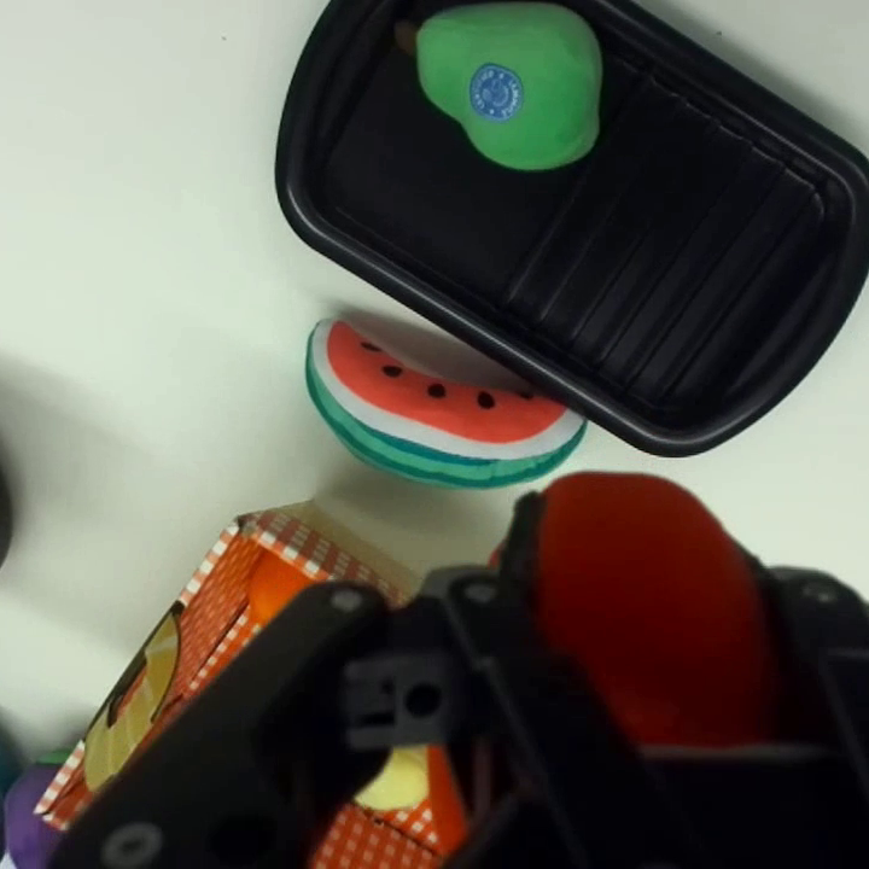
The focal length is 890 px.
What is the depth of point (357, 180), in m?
0.413
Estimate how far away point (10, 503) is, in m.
0.459
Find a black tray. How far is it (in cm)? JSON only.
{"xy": [643, 273], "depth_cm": 40.7}
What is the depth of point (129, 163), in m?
0.421
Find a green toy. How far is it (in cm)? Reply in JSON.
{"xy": [509, 62], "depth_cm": 33.6}
